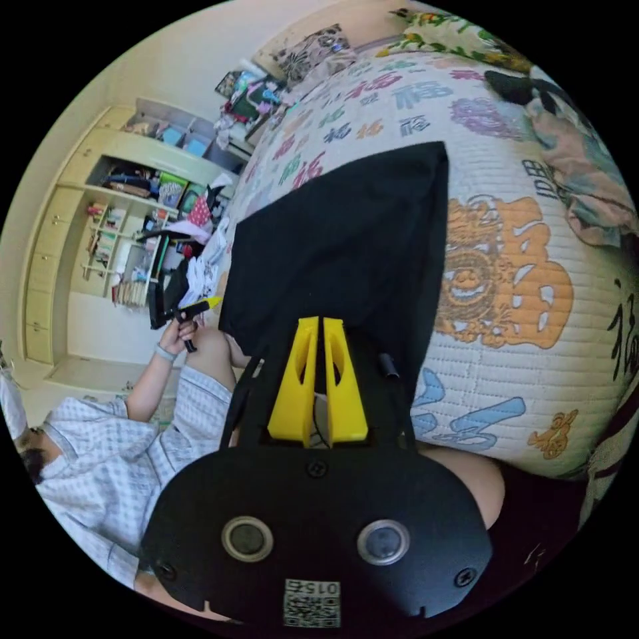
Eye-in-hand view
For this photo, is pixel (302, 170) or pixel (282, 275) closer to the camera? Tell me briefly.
Of pixel (302, 170) and pixel (282, 275), the lower depth value goes to pixel (282, 275).

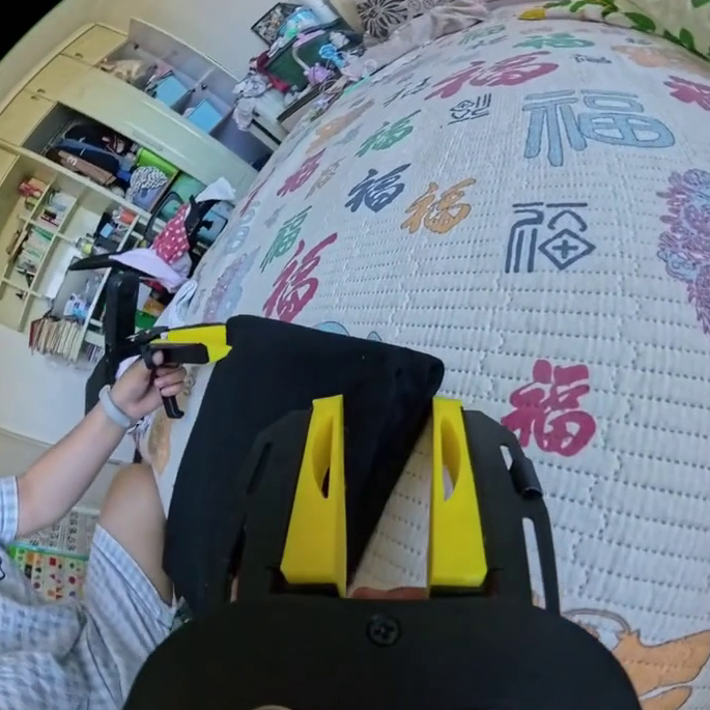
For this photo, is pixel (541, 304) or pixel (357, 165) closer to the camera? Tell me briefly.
Of pixel (541, 304) and pixel (357, 165), the lower depth value goes to pixel (541, 304).

